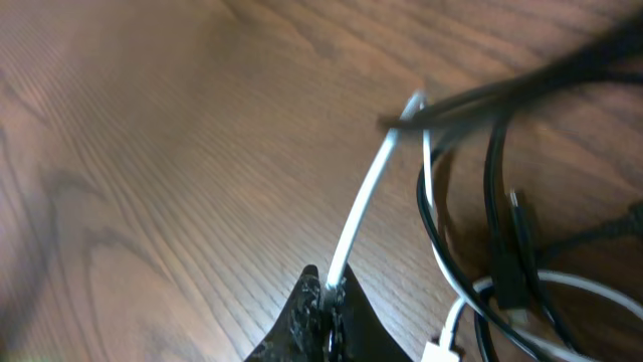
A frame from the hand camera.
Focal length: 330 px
How far from the camera would you say the surface at [96, 262] is?
[a] 7.0 in
[b] 9.9 in
-> [b]
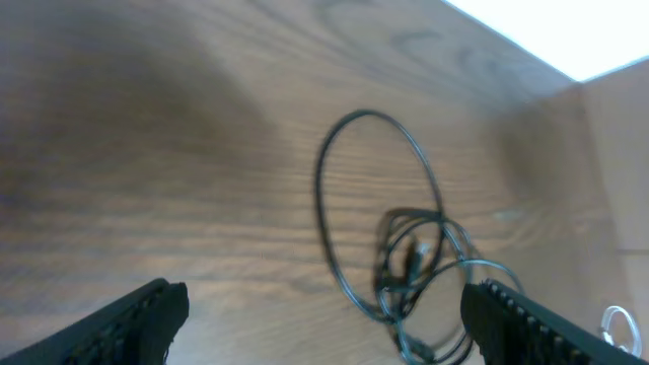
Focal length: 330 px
How far from the camera would you say the surface at [145, 313] is?
[a] 13.7 in
[b] 1.5 in
[c] 6.6 in
[d] 3.1 in
-> [d]
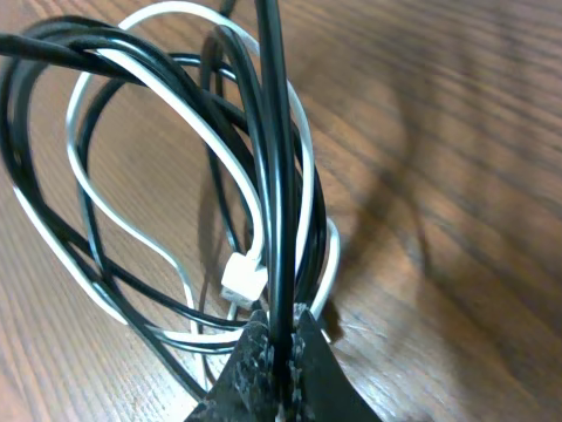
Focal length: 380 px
How far from the camera would you say the surface at [451, 157] is?
[a] 3.7 in
[b] 6.2 in
-> [b]
